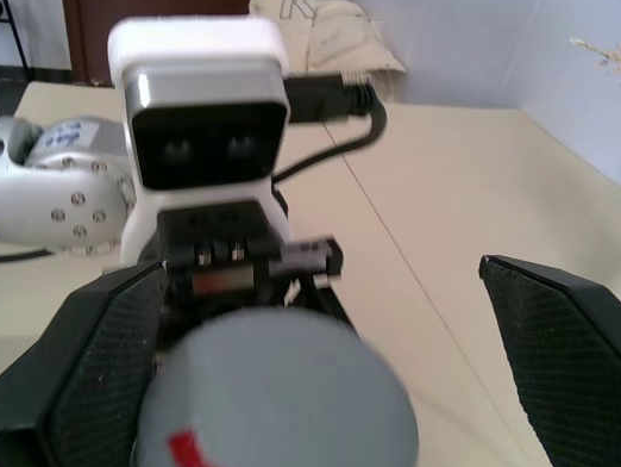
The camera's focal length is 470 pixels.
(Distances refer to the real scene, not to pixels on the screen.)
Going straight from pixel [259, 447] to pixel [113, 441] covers 2.3 centimeters.
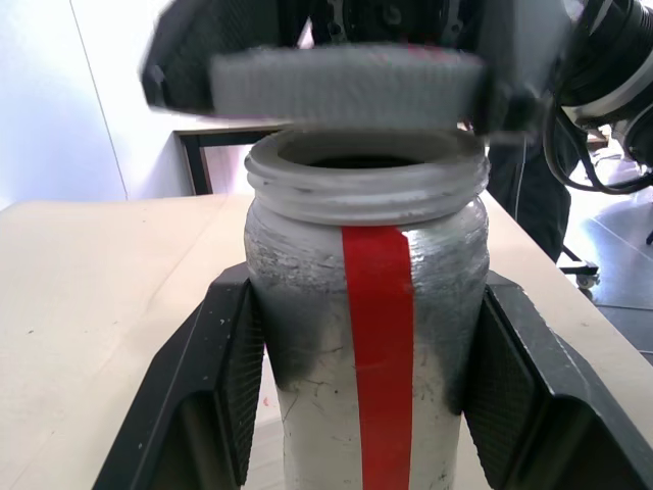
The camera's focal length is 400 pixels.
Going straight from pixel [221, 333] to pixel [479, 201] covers 4.9 centimeters.
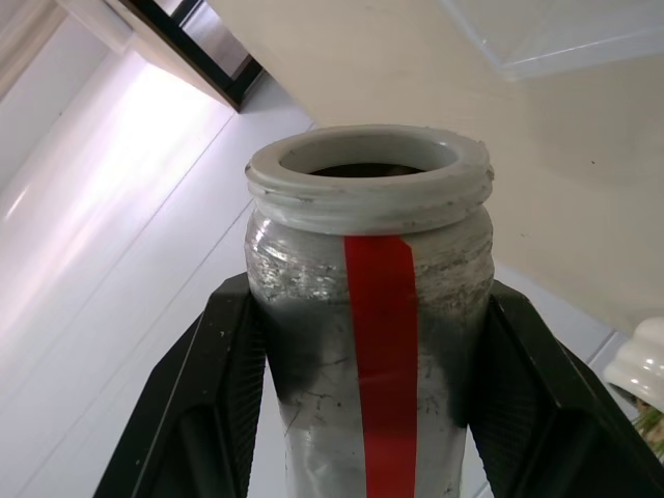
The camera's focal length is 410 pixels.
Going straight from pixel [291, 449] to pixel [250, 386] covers 2.5 centimeters.
